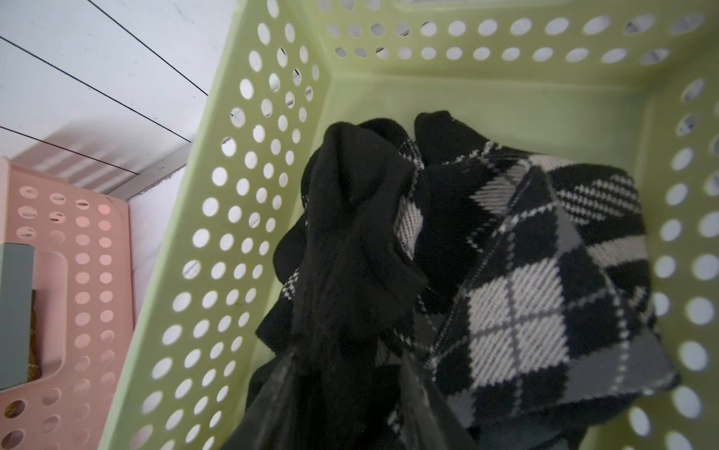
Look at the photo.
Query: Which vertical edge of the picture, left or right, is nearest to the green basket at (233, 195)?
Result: left
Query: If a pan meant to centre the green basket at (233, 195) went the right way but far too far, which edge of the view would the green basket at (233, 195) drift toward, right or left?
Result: right
